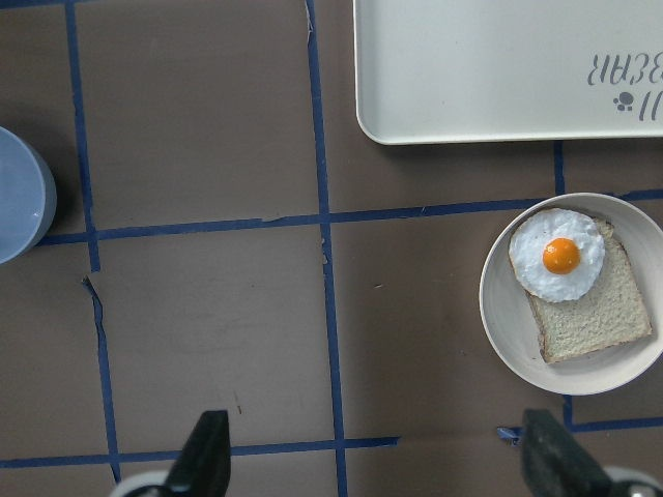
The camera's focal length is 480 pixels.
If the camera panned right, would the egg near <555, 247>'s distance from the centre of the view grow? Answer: no
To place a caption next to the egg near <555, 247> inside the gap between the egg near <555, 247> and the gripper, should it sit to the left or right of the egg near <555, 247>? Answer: left
